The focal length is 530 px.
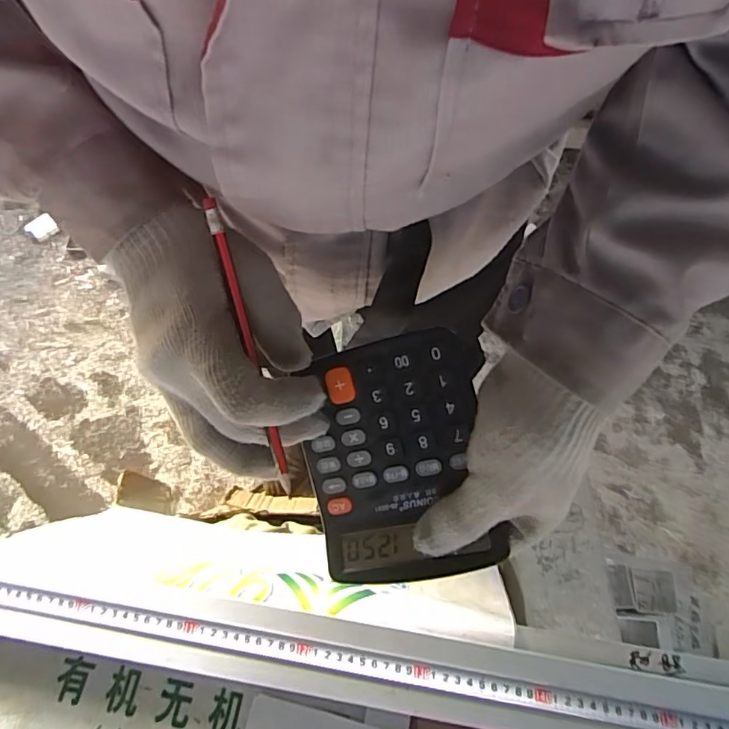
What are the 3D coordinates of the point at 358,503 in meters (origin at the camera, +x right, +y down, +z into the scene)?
(-0.004, 0.089, 0.339)

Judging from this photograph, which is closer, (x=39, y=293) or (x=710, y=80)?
(x=710, y=80)

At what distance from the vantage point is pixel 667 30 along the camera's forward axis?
136 millimetres

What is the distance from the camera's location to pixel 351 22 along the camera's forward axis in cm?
16.4

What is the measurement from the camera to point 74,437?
117.7 cm

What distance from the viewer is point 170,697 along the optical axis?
475 millimetres

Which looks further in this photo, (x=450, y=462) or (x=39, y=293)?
(x=39, y=293)

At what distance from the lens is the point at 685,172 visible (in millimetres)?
241

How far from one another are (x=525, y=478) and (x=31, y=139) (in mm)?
309

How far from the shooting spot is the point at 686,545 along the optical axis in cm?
105.6

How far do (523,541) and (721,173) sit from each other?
0.705 feet

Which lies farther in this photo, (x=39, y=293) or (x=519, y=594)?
(x=39, y=293)

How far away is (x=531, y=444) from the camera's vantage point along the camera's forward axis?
264 mm

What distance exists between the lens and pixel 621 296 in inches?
10.06

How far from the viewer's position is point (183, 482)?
114.0 centimetres

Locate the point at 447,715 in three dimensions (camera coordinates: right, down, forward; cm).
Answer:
(6.7, 28.5, 42.7)

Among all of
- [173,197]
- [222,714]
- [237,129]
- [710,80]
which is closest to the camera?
[237,129]

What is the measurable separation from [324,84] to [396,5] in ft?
0.108

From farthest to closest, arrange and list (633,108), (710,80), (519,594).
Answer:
(519,594) > (633,108) > (710,80)

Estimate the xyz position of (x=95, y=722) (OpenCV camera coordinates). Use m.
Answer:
(-0.239, 0.318, 0.467)

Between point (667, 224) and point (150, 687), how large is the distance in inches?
21.34

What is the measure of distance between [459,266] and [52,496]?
3.569 feet

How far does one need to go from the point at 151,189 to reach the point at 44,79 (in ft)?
0.225
